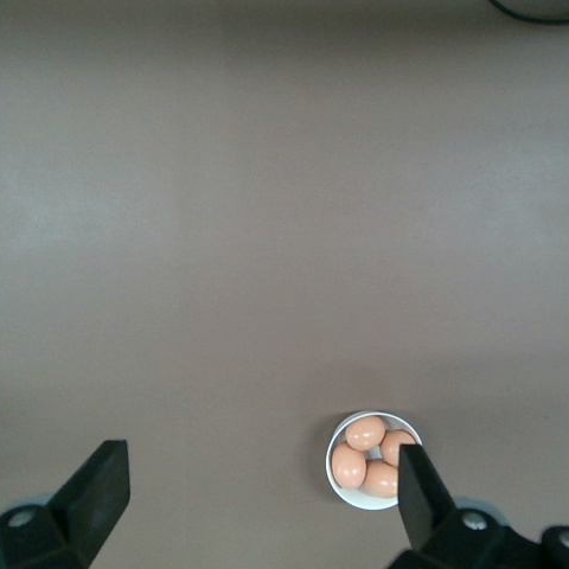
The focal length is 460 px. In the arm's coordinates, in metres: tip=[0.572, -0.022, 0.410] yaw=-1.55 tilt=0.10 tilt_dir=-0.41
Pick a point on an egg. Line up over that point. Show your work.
Egg: at (349, 462)
Where the gripper would land: (272, 327)
Gap right in the image ≈ 0.087 m
Gap up in the image ≈ -0.156 m
Image right, in the arm's axes = (cos(yaw), sin(yaw)) = (cos(-1.55), sin(-1.55)) = (0.021, -1.000)
Image up, in the arm's axes = (-sin(yaw), cos(yaw)) = (1.000, 0.021)
Move = gap right × image right + gap up × image up = 0.087 × (0.021, -1.000) + (-0.156) × (1.000, 0.021) = (-0.154, -0.090) m
Goal = tip + move = (0.572, -0.022) + (-0.154, -0.090) = (0.418, -0.112) m
Length of the move = √((-0.154)² + (-0.090)²) = 0.178 m
Lined up already (within 0.02 m)? 0.178 ≥ 0.02, so no
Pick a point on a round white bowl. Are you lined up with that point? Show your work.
Round white bowl: at (359, 498)
Where the gripper would land: (272, 327)
Gap right in the image ≈ 0.100 m
Gap up in the image ≈ -0.200 m
Image right, in the arm's axes = (cos(yaw), sin(yaw)) = (cos(-1.55), sin(-1.55)) = (0.021, -1.000)
Image up, in the arm's axes = (-sin(yaw), cos(yaw)) = (1.000, 0.021)
Move = gap right × image right + gap up × image up = 0.100 × (0.021, -1.000) + (-0.200) × (1.000, 0.021) = (-0.198, -0.104) m
Goal = tip + move = (0.572, -0.022) + (-0.198, -0.104) = (0.374, -0.126) m
Length of the move = √((-0.198)² + (-0.104)²) = 0.224 m
Lined up (within 0.02 m)? 0.224 ≥ 0.02, so no
